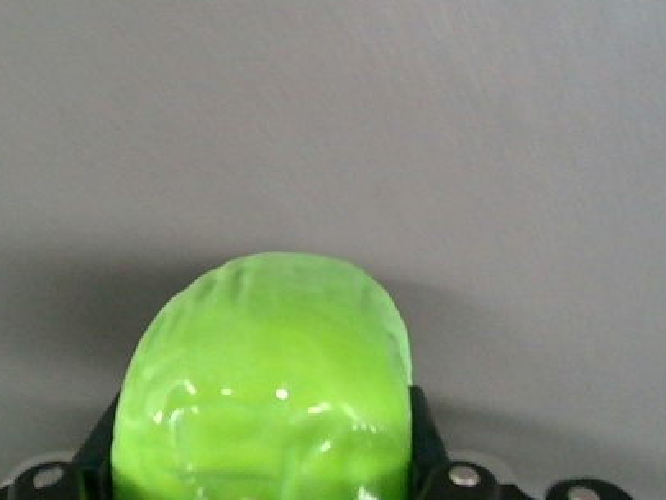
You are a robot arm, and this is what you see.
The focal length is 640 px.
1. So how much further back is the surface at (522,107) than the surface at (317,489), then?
Approximately 6.5cm.
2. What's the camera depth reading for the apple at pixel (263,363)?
It's 11.7cm away.
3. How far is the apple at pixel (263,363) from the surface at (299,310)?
1.5cm
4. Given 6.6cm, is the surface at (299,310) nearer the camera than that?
no
